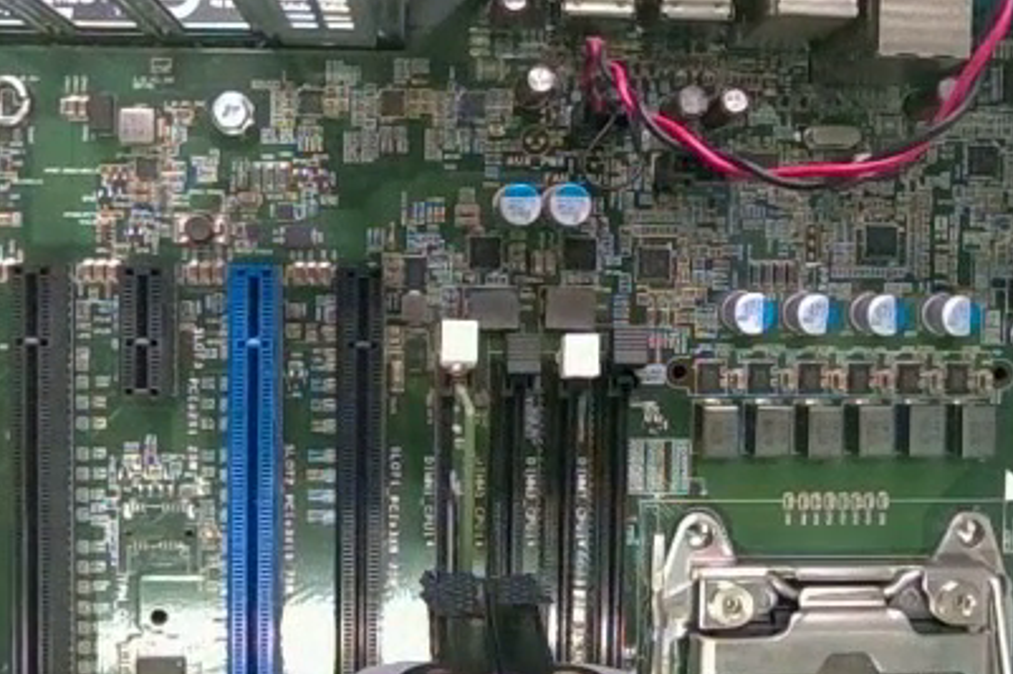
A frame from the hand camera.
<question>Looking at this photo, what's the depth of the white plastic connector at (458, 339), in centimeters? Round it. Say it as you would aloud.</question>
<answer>Eighteen centimetres.</answer>
